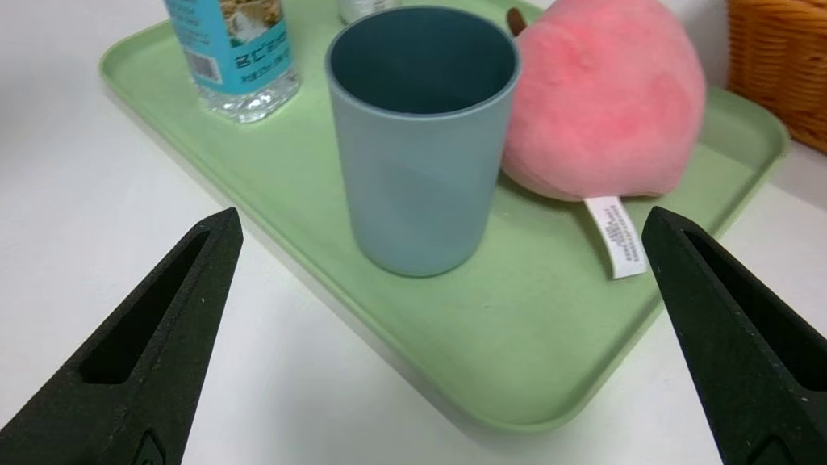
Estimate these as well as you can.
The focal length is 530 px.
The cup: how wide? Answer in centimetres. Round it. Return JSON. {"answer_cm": 6}
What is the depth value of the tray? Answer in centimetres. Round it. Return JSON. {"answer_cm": 24}
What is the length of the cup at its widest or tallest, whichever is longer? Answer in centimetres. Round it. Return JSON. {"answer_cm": 12}
